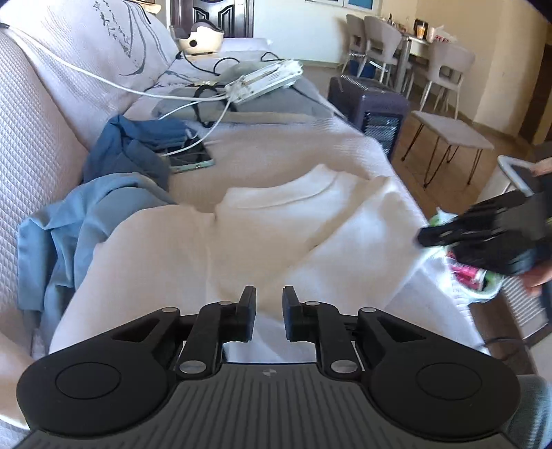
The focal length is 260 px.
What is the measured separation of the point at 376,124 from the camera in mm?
837

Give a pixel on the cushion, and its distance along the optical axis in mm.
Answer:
(114, 37), 545 mm

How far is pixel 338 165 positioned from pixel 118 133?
0.42m

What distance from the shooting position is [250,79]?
1.587ft

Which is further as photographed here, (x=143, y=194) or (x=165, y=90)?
(x=165, y=90)

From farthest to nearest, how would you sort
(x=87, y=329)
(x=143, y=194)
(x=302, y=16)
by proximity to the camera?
(x=302, y=16)
(x=143, y=194)
(x=87, y=329)

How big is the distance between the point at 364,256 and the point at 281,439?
27.4 centimetres

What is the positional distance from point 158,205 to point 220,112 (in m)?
0.33

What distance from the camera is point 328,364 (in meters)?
0.06

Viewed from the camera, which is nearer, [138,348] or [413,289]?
[138,348]

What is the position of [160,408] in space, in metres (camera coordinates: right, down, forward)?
(-0.024, 0.039, 0.045)

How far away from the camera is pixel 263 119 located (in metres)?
0.52

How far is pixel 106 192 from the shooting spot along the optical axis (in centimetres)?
24.2

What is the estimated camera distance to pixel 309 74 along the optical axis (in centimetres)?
247.9

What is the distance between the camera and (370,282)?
26.3cm

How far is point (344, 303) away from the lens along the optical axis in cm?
25.1

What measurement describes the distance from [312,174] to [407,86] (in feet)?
9.20

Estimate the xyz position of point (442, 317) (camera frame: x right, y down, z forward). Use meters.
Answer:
(0.205, 0.096, 0.244)
